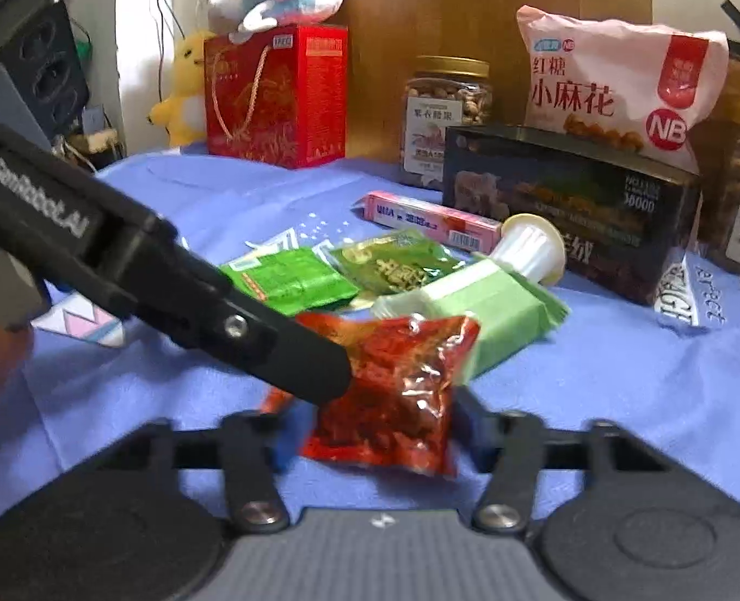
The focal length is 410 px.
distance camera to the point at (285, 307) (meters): 0.198
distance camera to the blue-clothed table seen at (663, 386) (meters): 0.156
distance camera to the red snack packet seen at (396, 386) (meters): 0.129
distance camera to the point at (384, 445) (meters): 0.130
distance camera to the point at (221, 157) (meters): 0.511
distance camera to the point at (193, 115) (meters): 0.565
